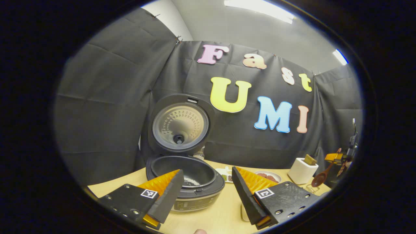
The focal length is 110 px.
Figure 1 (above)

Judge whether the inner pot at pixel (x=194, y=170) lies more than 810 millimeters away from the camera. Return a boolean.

False

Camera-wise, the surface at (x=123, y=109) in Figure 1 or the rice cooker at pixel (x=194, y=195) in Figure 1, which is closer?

Closer: the rice cooker at pixel (x=194, y=195) in Figure 1

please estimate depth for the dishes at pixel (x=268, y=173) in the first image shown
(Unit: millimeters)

I'd say 574 millimeters.

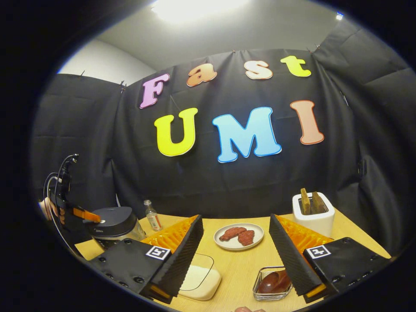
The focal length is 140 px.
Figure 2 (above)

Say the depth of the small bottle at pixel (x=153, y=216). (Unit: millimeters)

Somewhere near 628 millimeters.

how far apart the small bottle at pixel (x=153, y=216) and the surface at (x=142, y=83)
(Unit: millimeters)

About 1217 millimeters apart.

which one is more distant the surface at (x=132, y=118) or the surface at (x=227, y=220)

The farther one is the surface at (x=132, y=118).

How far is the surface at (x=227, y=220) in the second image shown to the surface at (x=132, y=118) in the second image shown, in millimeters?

1101 millimeters

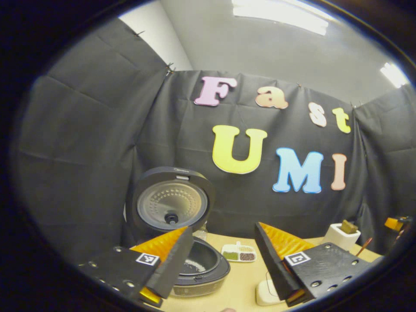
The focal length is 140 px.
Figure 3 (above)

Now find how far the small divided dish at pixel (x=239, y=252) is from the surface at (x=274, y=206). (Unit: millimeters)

That's roughly 409 millimeters.

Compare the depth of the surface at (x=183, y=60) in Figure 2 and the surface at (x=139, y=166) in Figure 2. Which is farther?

It would be the surface at (x=183, y=60) in Figure 2.

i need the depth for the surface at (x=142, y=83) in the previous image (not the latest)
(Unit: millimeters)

Maybe 1031 millimeters.

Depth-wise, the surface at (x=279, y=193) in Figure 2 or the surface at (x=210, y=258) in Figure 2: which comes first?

Pretty sure it's the surface at (x=210, y=258) in Figure 2.

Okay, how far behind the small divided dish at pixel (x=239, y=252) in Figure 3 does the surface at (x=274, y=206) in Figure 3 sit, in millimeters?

247 millimeters more distance.

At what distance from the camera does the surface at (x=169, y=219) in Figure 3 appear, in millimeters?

It's roughly 373 millimeters from the lens.

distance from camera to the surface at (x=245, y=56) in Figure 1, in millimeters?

Somewhere near 837 millimeters.

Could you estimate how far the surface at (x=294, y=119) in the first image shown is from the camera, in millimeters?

The camera is 744 millimeters from the surface at (x=294, y=119) in the first image shown.

